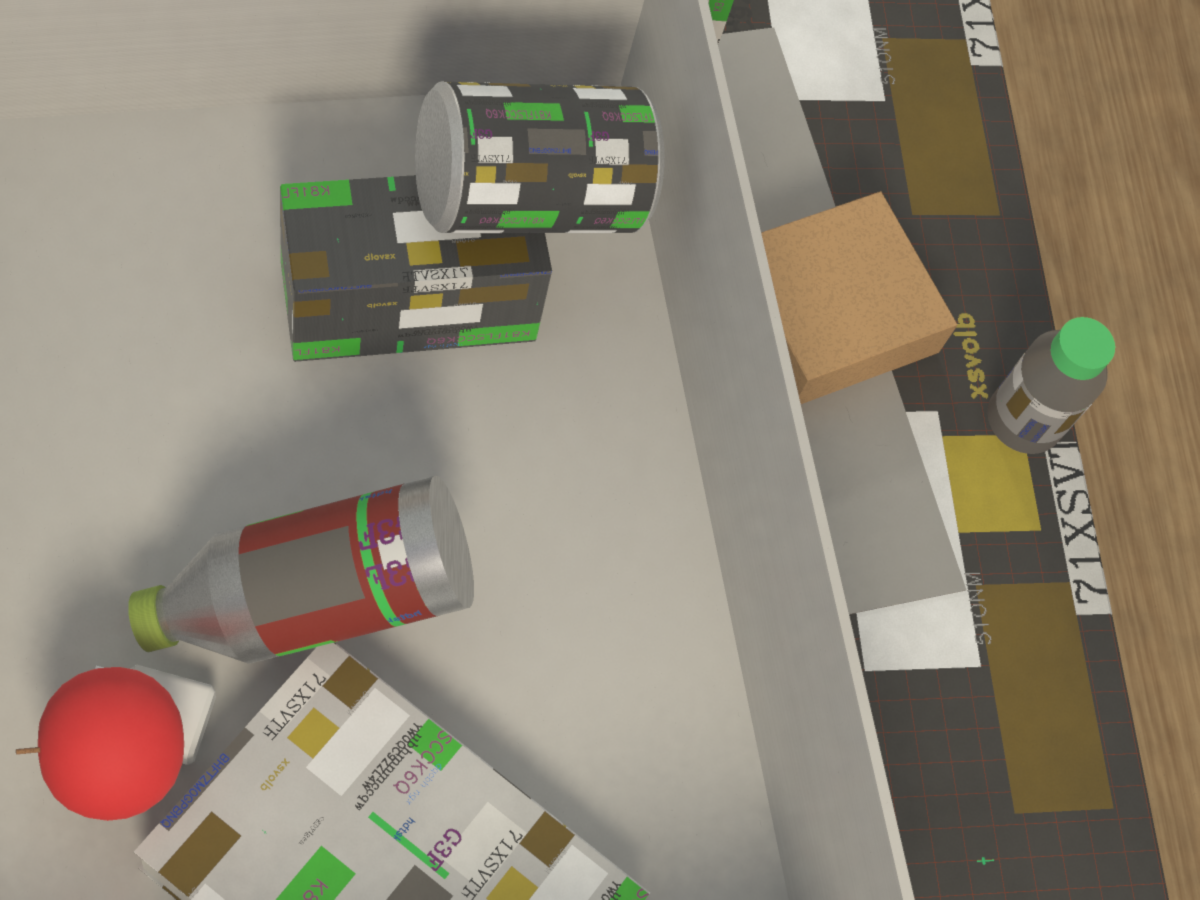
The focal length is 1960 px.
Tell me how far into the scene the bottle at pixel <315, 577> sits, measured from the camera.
89.5 cm

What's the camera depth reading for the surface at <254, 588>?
89.9 cm

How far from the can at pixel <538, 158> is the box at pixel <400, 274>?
9.5 cm

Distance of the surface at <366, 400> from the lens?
103.4 cm

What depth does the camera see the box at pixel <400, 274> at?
98.3 cm

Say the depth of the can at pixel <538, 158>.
94.7 cm

